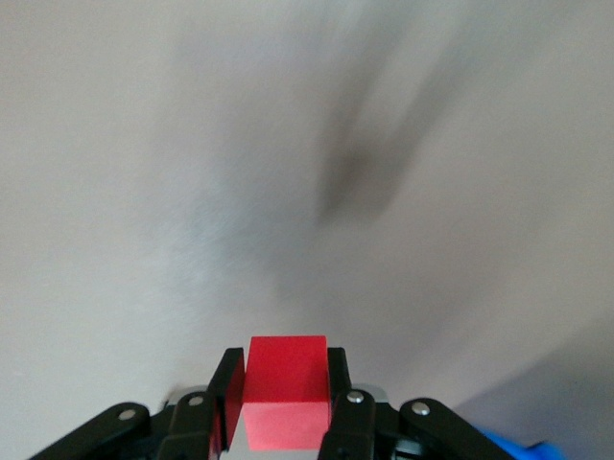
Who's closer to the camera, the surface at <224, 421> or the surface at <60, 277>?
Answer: the surface at <224, 421>
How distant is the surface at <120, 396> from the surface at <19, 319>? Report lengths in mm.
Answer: 110 millimeters
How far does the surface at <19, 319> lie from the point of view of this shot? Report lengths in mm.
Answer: 288 millimeters
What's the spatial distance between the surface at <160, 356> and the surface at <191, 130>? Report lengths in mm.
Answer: 199 millimeters
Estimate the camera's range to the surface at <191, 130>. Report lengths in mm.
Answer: 210 millimeters
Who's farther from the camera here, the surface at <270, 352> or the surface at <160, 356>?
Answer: the surface at <160, 356>
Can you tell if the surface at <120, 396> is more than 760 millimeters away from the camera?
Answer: nope
